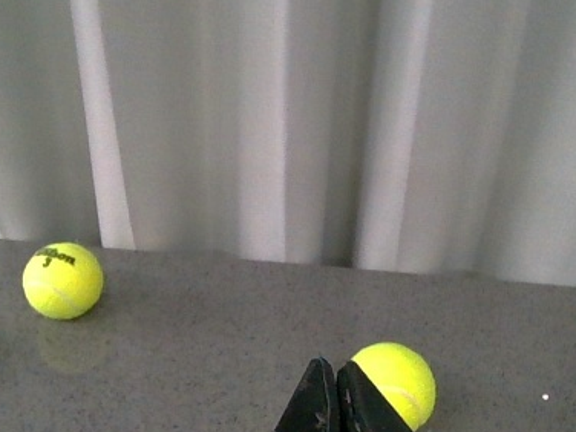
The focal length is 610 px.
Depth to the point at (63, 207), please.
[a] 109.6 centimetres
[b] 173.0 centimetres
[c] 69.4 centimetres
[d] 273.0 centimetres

c

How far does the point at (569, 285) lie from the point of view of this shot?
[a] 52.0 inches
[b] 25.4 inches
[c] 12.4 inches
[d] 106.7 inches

b

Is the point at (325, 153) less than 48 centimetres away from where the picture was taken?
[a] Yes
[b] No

b

